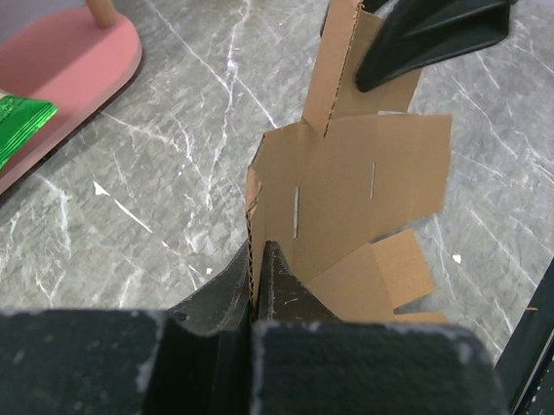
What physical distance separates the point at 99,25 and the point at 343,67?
45.7cm

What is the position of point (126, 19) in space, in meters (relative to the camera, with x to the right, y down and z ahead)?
(-0.204, -0.255, 0.512)

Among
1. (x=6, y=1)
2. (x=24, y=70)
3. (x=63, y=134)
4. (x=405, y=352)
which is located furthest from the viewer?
(x=6, y=1)

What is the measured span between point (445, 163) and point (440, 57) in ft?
0.643

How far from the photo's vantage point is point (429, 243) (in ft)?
1.250

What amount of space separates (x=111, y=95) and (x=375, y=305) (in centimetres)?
39.5

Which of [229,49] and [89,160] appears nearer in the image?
[89,160]

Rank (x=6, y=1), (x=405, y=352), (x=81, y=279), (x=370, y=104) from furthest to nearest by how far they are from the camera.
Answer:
1. (x=6, y=1)
2. (x=81, y=279)
3. (x=370, y=104)
4. (x=405, y=352)

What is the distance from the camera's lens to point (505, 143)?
431 mm

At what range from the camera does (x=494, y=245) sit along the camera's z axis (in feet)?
1.236

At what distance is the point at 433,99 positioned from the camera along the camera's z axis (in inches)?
18.30

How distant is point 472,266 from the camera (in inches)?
14.50

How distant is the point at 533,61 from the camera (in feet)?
1.601

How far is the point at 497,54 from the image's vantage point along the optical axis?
49.7cm

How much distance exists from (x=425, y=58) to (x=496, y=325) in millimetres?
263

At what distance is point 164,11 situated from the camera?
563 mm

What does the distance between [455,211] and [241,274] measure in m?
0.350

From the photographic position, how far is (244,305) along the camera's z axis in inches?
3.33

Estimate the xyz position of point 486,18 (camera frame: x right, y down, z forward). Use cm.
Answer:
(10.6, -9.6, 19.0)

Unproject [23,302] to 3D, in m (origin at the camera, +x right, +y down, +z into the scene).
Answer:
(-0.246, 0.093, 0.370)

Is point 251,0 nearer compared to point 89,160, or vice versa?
point 89,160

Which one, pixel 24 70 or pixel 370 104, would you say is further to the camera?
pixel 24 70

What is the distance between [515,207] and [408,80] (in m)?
0.239
